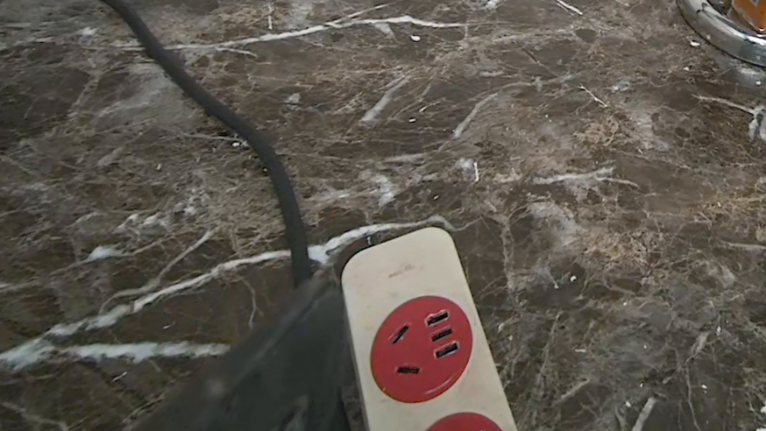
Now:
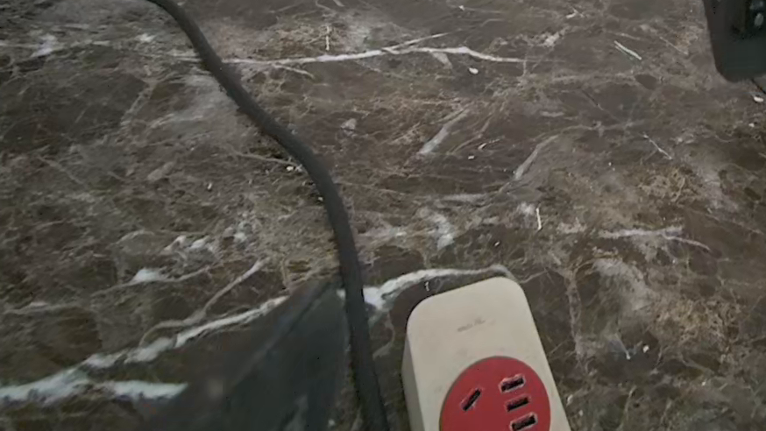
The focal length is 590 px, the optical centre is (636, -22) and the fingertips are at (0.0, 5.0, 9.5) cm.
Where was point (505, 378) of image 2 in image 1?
[431, 314]
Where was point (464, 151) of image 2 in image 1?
[406, 115]
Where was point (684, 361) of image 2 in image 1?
[608, 286]
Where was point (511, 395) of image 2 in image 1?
[436, 328]
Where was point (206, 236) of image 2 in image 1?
[157, 213]
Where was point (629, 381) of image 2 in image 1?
[556, 307]
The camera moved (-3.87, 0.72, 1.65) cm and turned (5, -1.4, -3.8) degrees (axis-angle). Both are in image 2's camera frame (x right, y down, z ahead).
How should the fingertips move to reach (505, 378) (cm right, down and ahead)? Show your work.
Match in image 1: (431, 314)
Lens distortion: small
With the camera's turn undone = (431, 314) rotated by (-5, 1.4, 3.8) degrees = (412, 368)
Disparity in x = 412 - 505 = -93 px
Pixels from centre = 412 - 636 = -224 px
Depth = (focal length · move right - pixels from centre · move ahead) / disparity = (590 · (-3.87) - (-224) · 1.65) / (-93) = (-2283.3 - (-369.6)) / (-93) = -1913.7 / (-93) = 20.6 cm
Right of the camera ≈ -4.5 cm
Down from the camera ≈ 13.2 cm
Offset = (right, down, depth) - fingertips = (-4.5, 13.2, 20.6) - (0.0, 5.0, 9.5) = (-4.5, 8.2, 11.1) cm
Between the fingers? no
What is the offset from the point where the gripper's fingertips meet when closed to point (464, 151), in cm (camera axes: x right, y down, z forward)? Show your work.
Match in image 1: (406, 115)
Lens distortion: small
With the camera's turn undone = (406, 115) rotated by (-5, 1.4, 3.8) degrees = (407, 153)
Disparity in x = 407 - 464 = -57 px
Pixels from centre = 407 - 636 = -229 px
Depth = (focal length · move right - pixels from centre · move ahead) / disparity = (590 · (-3.87) - (-229) · 1.65) / (-57) = (-2283.3 - (-377.85)) / (-57) = -1905.45 / (-57) = 33.4 cm
Right of the camera ≈ -9.7 cm
Down from the camera ≈ 9.2 cm
Offset = (right, down, depth) - fingertips = (-9.7, 9.2, 33.4) - (0.0, 5.0, 9.5) = (-9.7, 4.2, 23.9) cm
Between the fingers? no
